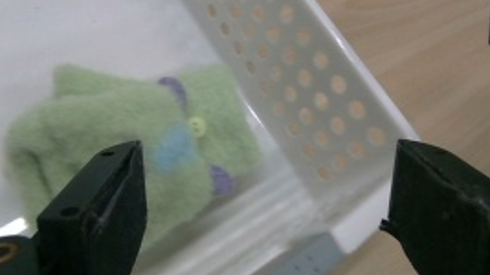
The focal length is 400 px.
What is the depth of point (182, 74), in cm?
19.8
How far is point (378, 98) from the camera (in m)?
0.180
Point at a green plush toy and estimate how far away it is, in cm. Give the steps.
Pixel: (180, 114)
Edge pixels: (6, 155), (259, 158)
Apparent span = √((259 − 6)² + (158 − 155)²) = 253 px
Physical span ≈ 11.6 cm
Distance = focal length × physical span / apparent span = 400 × 11.6 / 253 = 18.3 cm
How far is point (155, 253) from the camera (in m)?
0.197
